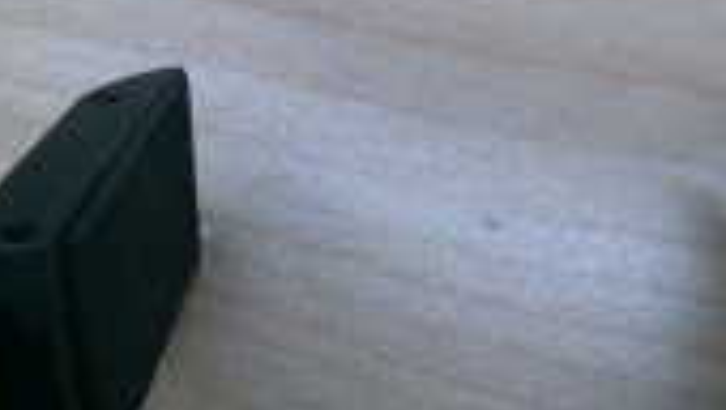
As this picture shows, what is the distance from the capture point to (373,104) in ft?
0.38

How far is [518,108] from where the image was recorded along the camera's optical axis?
114mm

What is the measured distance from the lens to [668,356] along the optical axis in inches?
3.99

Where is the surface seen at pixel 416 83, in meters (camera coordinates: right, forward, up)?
(0.007, 0.115, 0.015)

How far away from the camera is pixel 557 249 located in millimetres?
106

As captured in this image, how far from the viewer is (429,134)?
0.11 meters

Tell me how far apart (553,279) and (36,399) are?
2.29 inches

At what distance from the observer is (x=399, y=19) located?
119mm

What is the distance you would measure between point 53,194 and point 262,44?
0.05m

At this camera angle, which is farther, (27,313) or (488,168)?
(488,168)

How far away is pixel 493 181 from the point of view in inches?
4.33

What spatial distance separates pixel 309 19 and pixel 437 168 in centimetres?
2.7

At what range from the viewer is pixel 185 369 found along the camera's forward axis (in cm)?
10.3

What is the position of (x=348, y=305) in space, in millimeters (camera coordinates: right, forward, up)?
(-1, 105, -11)

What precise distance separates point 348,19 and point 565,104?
1.18 inches

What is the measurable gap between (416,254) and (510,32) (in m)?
0.03

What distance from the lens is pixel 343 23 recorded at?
11.9cm

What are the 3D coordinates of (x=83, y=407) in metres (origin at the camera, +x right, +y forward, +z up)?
(-0.020, 0.069, -0.014)

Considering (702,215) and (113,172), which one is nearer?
(113,172)

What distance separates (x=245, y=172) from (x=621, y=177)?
0.04m
